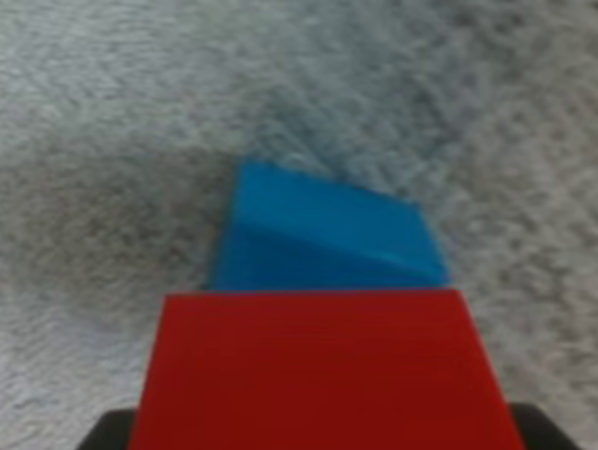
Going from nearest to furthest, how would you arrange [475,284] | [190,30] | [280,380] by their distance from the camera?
[280,380]
[190,30]
[475,284]

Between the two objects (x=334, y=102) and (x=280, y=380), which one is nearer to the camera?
(x=280, y=380)

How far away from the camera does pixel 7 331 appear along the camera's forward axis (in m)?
0.205

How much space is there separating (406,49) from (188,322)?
98 millimetres

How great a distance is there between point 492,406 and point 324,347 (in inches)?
0.73

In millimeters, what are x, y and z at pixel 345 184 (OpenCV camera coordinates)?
(10, -8, 196)

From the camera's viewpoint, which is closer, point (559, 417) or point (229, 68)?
point (229, 68)

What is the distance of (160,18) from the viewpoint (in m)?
0.182

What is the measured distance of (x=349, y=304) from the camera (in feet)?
0.359

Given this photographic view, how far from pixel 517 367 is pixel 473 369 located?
12.0cm

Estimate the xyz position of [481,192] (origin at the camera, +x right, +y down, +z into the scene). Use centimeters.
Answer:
(3.8, -0.7, 19.8)

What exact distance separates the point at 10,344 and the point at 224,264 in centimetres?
7.1

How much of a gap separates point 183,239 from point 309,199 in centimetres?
3.3

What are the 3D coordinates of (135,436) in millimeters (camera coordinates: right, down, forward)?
(-15, 20, 90)

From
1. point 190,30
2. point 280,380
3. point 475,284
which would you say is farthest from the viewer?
point 475,284

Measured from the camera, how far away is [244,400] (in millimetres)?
94

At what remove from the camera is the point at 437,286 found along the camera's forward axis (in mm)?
163

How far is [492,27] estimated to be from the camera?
0.609 ft

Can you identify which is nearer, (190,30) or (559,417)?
(190,30)

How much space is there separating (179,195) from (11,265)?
3.9cm

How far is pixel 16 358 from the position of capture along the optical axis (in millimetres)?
207

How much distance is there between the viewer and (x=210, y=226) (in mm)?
198

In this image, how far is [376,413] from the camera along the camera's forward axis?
0.302ft
